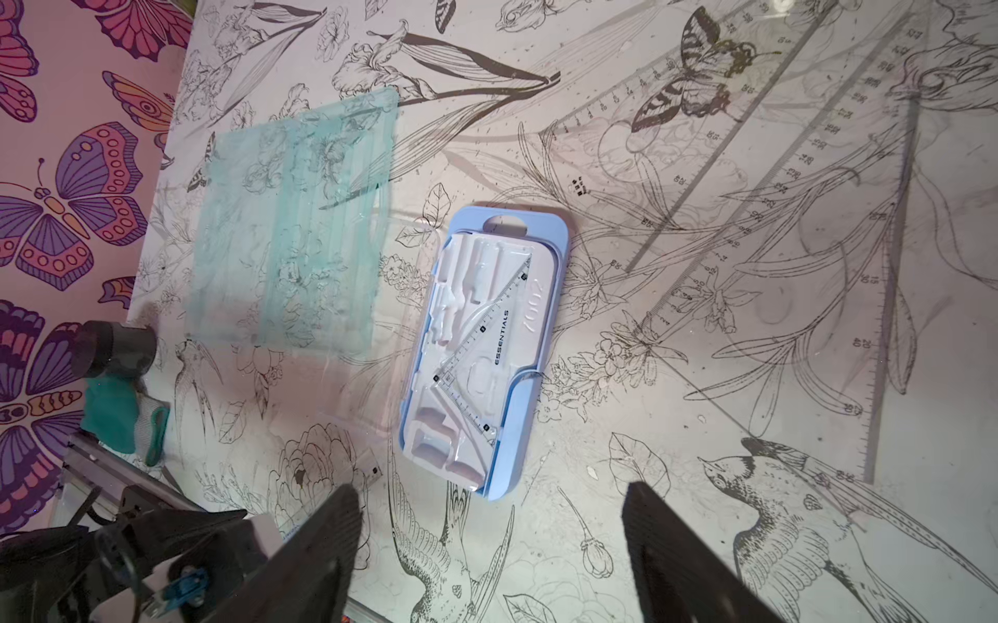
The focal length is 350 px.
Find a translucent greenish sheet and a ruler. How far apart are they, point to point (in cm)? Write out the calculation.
Translucent greenish sheet: at (289, 243), depth ≈ 40.2 cm
Ruler: at (480, 349), depth ≈ 27.0 cm
Offset in the image plane ≈ 24.3 cm
Depth offset = 40.2 − 27.0 = 13.2 cm
Total distance = √(offset in the image plane² + depth offset²) = √(24.3² + 13.2²) = 27.7 cm
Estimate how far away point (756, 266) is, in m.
0.215
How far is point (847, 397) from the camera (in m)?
0.189
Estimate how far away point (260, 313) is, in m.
0.406
